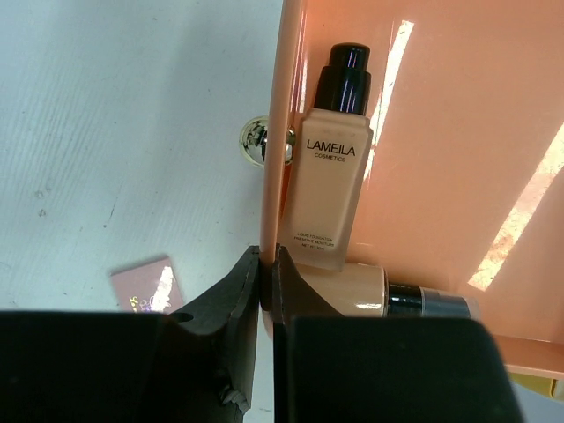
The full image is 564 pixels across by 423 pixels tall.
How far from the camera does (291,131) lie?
143 millimetres

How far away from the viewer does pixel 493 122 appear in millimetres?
158

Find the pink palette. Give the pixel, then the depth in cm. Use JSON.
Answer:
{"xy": [145, 284], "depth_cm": 31.1}

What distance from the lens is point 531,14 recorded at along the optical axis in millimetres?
148

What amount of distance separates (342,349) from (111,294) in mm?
325

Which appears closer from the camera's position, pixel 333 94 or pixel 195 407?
pixel 195 407

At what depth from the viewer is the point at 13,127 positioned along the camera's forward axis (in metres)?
0.27

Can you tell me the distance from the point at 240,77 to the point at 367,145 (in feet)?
0.74

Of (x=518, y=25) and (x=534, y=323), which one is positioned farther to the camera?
(x=534, y=323)

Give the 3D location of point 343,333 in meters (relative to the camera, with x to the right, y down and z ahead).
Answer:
(0.006, 0.011, 0.033)

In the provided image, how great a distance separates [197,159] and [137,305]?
144mm

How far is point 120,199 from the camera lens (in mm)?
303

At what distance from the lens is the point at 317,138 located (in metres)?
0.14

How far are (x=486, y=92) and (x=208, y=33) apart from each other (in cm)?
24.9

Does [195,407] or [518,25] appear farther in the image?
[518,25]

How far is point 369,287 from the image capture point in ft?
0.52

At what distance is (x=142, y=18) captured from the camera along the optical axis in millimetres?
292

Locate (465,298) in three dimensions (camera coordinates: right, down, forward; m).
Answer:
(0.087, 0.039, 0.162)
